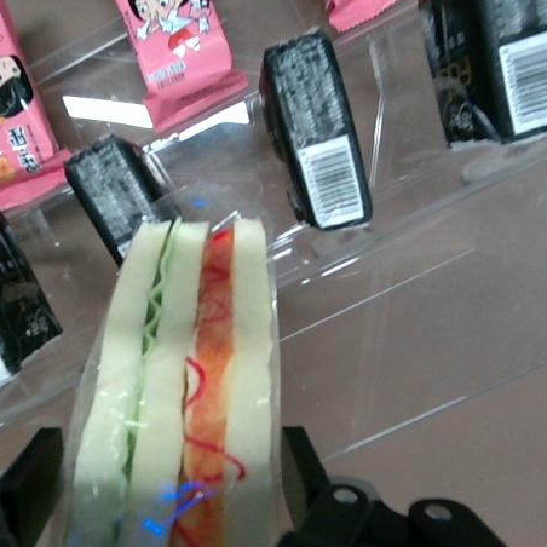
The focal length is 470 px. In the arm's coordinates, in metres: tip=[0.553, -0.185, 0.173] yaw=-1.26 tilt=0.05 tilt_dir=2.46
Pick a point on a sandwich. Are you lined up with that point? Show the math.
Sandwich: at (180, 376)
Going straight down, the gripper lands at: (175, 439)
Gap right in the picture ~ 0.004 m
Gap up in the picture ~ 0.028 m
Picture right, in the arm's axes = (cos(yaw), sin(yaw)) = (cos(-1.26), sin(-1.26)) = (0.306, -0.952)
Picture up, in the arm's axes = (-sin(yaw), cos(yaw)) = (0.952, 0.306)
Move = gap right * picture right + gap up * picture up = 0.004 * (0.306, -0.952) + 0.028 * (0.952, 0.306) = (0.028, 0.005) m
Goal = tip + move = (0.553, -0.185) + (0.028, 0.005) = (0.581, -0.180) m
Length of the move = sqrt(0.028**2 + 0.005**2) = 0.028 m
Lined up (within 0.02 m)? 0.028 >= 0.02, so no
